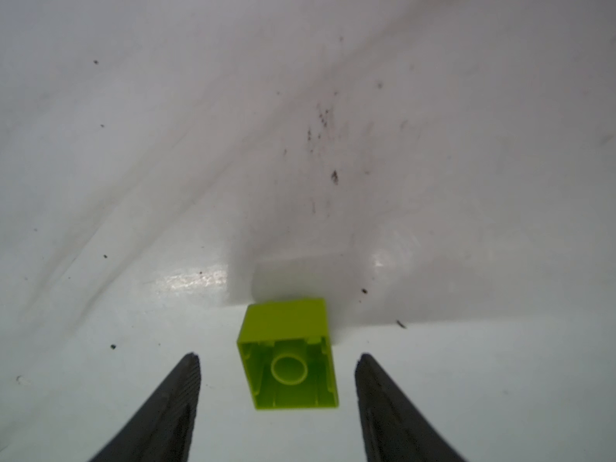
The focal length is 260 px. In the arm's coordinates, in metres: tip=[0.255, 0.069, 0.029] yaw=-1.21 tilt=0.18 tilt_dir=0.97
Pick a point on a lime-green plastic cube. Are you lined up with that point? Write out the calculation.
Lime-green plastic cube: pixel (283, 336)
Going straight down, the gripper lands at: (278, 372)
Offset right in the picture ≈ 0.002 m
Offset up in the picture ≈ 0.015 m
Picture right, in the arm's axes = (cos(yaw), sin(yaw)) = (cos(-1.21), sin(-1.21)) = (0.353, -0.936)
Picture up, in the arm's axes = (-sin(yaw), cos(yaw)) = (0.936, 0.353)
Move = offset right * picture right + offset up * picture up = 0.002 * (0.353, -0.936) + 0.015 * (0.936, 0.353) = (0.015, 0.003) m
Target = tip + move = (0.255, 0.069) + (0.015, 0.003) = (0.270, 0.072) m
Length of the move = sqrt(0.015^2 + 0.003^2) = 0.015 m
Lined up (within 0.02 m)? 0.015 < 0.02, so yes
